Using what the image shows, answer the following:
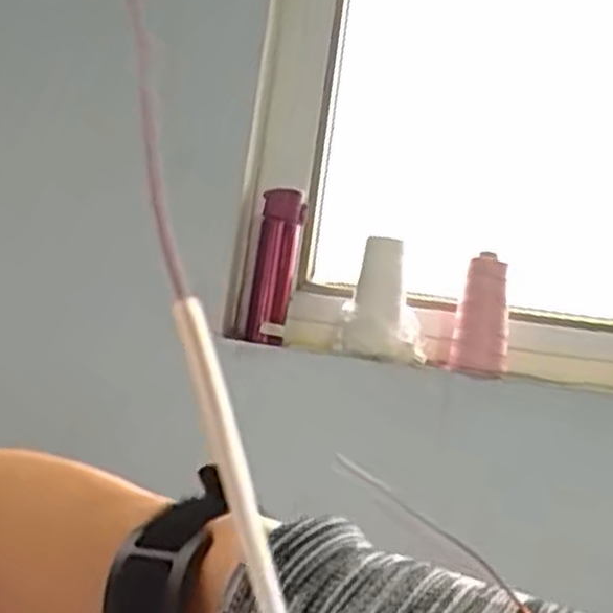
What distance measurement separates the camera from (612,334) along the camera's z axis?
120.8 centimetres

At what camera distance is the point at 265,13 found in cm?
103.8

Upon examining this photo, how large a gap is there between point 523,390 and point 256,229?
420 millimetres

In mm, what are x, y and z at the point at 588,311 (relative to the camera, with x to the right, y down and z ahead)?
(423, 6, 1267)

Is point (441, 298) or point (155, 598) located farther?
point (441, 298)

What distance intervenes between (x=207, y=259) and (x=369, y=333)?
23.7 centimetres

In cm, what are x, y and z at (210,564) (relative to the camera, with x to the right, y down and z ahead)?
(-2.6, 6.9, 22.3)

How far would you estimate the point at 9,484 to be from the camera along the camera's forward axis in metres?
0.314

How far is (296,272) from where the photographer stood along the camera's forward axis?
46.43 inches

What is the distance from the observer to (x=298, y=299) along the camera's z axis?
46.45 inches

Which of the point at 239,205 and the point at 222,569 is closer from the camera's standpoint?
the point at 222,569

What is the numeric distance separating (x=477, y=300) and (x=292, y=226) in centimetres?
26.7

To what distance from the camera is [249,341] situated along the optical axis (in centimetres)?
109.8

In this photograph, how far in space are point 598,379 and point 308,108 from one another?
0.567m

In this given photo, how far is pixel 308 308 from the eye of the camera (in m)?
1.166

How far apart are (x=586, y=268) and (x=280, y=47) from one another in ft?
1.807

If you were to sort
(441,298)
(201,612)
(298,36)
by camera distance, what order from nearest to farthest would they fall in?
(201,612), (298,36), (441,298)

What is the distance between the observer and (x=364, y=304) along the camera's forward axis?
1116 mm

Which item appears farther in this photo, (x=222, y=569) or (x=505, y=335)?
(x=505, y=335)

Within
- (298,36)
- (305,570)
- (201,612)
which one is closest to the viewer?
(305,570)

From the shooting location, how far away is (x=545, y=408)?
114.4 cm

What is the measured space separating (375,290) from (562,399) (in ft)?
0.958

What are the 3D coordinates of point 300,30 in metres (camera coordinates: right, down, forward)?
(-0.007, -0.353, 1.052)
